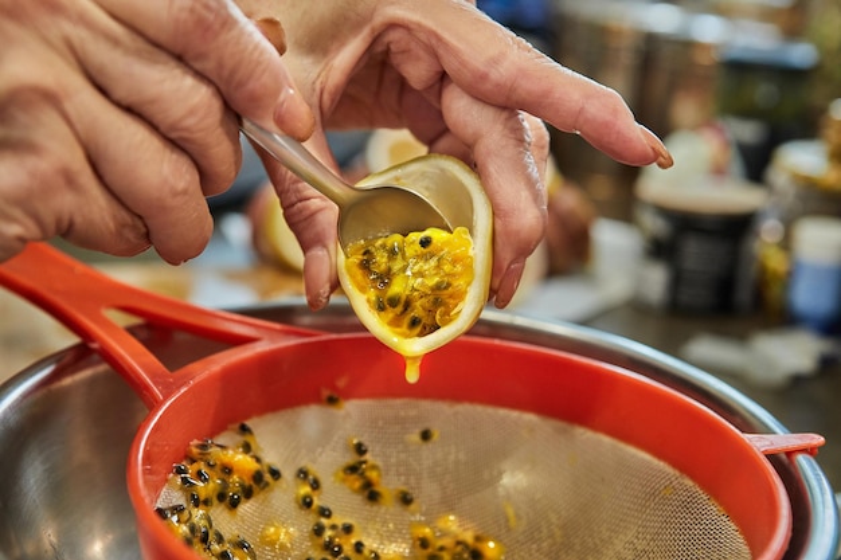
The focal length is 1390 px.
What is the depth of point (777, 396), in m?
0.777
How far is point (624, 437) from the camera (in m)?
0.520
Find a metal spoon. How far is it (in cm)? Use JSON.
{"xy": [348, 198], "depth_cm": 49.6}
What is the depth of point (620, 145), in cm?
48.4
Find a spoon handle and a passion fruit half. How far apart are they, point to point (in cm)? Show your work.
Spoon handle: at (300, 163), depth ≈ 47.0 cm
Passion fruit half: at (423, 265), depth ≈ 49.7 cm
Difference in the image plane ≈ 5.4 cm
Depth difference = 49.7 − 47.0 = 2.7 cm
Distance = √(difference in the image plane² + depth difference²) = √(5.4² + 2.7²) = 6.0 cm
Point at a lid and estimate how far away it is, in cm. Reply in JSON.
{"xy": [704, 195], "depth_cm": 91.1}
